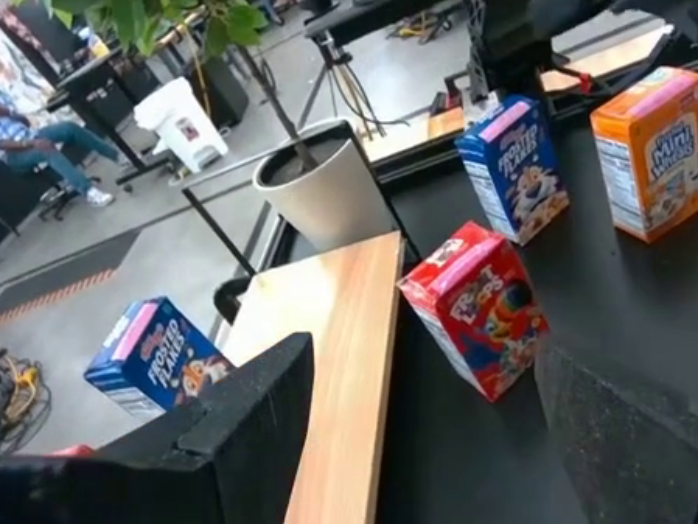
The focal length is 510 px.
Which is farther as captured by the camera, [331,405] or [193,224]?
[193,224]

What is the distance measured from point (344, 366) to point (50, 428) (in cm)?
247.0

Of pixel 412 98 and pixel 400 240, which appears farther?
pixel 412 98

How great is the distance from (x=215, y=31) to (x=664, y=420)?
17.91 inches

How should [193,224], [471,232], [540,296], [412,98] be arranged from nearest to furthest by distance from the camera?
[471,232] < [540,296] < [412,98] < [193,224]

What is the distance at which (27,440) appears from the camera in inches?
94.36

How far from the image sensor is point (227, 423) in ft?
0.219

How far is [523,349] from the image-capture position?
0.377m

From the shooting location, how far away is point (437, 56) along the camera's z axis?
10.769ft

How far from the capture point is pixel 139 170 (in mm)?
4386

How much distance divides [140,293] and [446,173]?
2653mm

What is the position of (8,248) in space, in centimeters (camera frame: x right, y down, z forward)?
(-329.0, -13.4, 505.9)

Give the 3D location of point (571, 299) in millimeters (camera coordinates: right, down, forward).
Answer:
(190, 32, 418)

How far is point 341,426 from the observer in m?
0.386

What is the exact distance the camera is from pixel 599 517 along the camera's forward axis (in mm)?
78

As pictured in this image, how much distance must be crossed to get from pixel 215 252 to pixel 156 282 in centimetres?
39.8

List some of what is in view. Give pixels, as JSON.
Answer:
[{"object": "person", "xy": [11, 129]}]

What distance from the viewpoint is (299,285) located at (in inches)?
21.88
